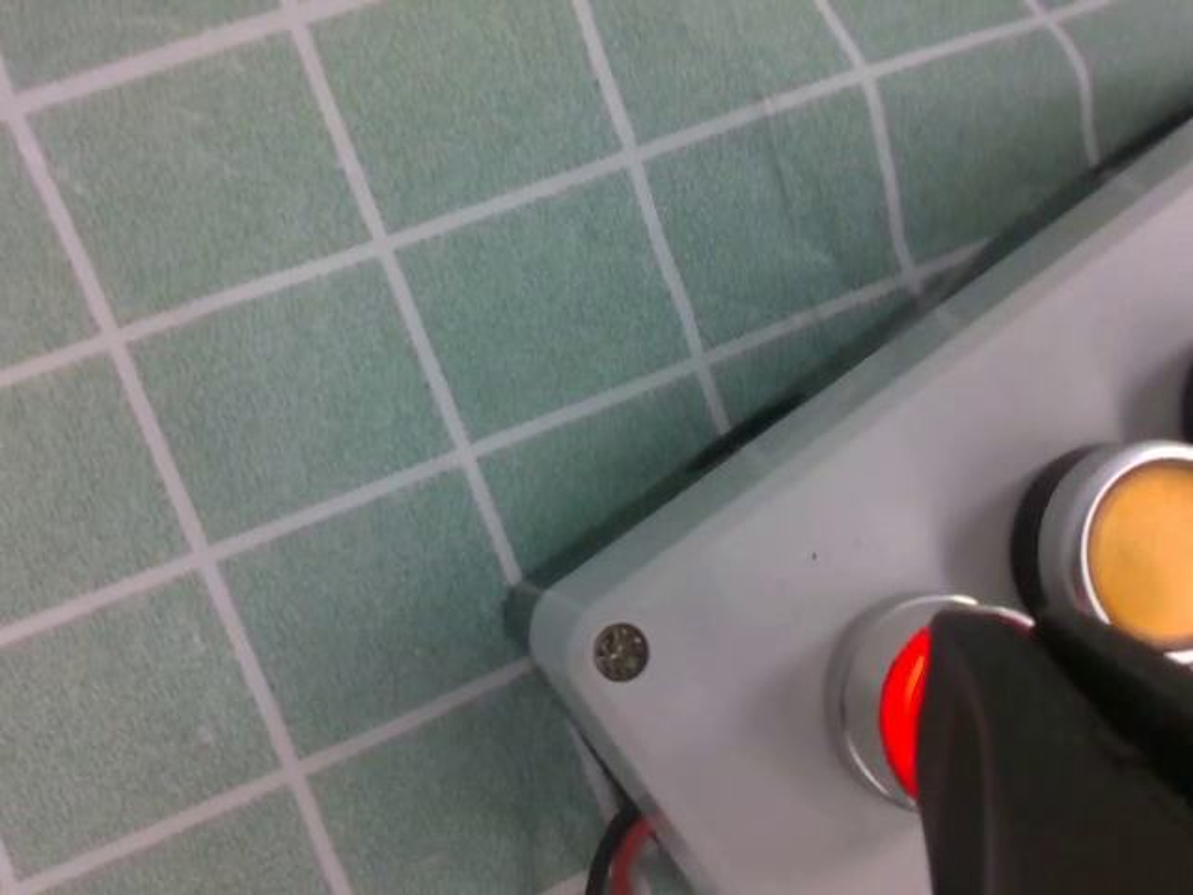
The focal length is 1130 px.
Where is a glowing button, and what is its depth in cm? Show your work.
Pixel: (901, 700)
Edges: (895, 777), (908, 641)
Apparent size = √((908 − 895)² + (777 − 641)²) = 137 px
Real size ≈ 1.6 cm
Depth = focal length × real size / apparent size = 1130 × 1.6 / 137 = 13.2 cm
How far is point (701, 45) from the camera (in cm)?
21.2
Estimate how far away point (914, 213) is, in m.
0.218
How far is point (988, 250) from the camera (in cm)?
22.0
